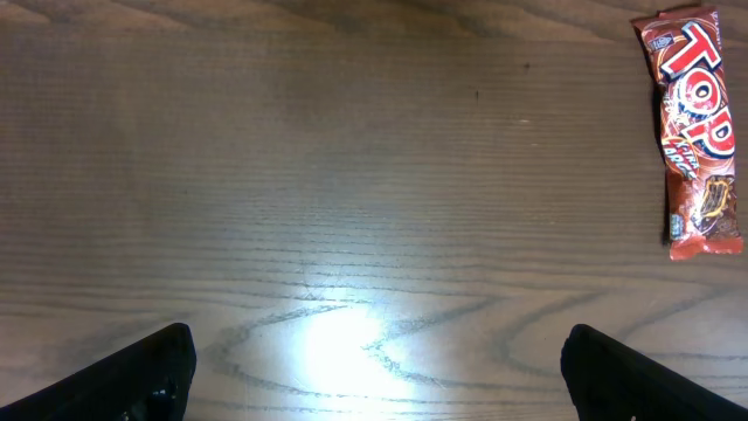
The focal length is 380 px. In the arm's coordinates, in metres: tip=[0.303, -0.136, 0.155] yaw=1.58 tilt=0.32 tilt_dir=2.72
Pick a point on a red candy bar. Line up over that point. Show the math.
Red candy bar: at (681, 41)
Spot straight below the gripper: (343, 219)
Offset right in the image: about 0.215 m
Offset up in the image: about 0.119 m
Image right, in the arm's axes = (cos(yaw), sin(yaw)) = (cos(1.58), sin(1.58)) = (-0.009, 1.000)
Image up, in the arm's axes = (-sin(yaw), cos(yaw)) = (-1.000, -0.009)
Move = offset right * image right + offset up * image up = 0.215 * (-0.009, 1.000) + 0.119 * (-1.000, -0.009) = (-0.121, 0.214) m
New position = tip + move = (0.303, -0.136) + (-0.121, 0.214) = (0.182, 0.078) m
Distance to move = sqrt((-0.121)^2 + 0.214^2) = 0.246 m
Lined up already (within 0.02 m)? 0.246 >= 0.02, so no
